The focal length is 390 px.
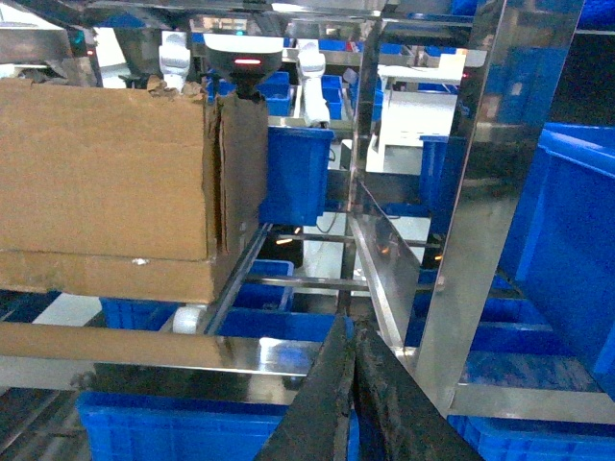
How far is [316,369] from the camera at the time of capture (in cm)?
7.7

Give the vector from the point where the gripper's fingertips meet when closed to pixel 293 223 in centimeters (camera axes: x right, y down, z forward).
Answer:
(-4.6, -5.3, 62.9)

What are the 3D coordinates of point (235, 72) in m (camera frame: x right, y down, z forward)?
(-0.260, -0.564, 1.293)

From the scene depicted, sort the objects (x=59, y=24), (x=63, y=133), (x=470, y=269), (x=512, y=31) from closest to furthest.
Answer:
(x=512, y=31) → (x=470, y=269) → (x=63, y=133) → (x=59, y=24)

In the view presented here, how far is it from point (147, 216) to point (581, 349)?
388 millimetres

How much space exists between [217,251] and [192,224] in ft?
0.129

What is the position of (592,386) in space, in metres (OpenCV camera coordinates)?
(0.232, 0.122, 0.317)

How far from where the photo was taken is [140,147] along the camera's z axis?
1.055ft

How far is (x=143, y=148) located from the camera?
0.322 m

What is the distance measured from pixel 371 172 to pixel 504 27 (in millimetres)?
822

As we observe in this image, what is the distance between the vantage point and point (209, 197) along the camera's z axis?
1.119 feet

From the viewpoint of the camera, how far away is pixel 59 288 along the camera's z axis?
1.202 feet

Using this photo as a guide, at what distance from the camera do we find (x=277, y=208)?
0.714 metres

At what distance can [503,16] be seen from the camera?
186 mm

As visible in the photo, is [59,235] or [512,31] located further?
[59,235]

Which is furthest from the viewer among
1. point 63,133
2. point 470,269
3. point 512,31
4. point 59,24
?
point 59,24

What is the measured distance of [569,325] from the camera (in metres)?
0.336

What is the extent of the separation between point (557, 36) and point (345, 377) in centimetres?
21.0

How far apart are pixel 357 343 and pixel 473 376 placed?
27.5cm

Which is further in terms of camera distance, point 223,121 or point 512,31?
point 223,121

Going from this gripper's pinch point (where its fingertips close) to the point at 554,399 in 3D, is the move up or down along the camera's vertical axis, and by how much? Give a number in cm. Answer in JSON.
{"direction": "down", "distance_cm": 10.8}

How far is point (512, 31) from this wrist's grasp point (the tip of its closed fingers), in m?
0.179

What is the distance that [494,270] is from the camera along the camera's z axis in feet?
0.823

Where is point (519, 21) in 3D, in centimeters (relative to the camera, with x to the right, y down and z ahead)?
(10.2, -10.8, 18.8)

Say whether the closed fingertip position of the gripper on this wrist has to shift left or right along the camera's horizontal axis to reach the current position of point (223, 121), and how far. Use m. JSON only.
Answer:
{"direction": "left", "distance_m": 0.087}

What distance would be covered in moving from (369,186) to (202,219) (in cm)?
70.9
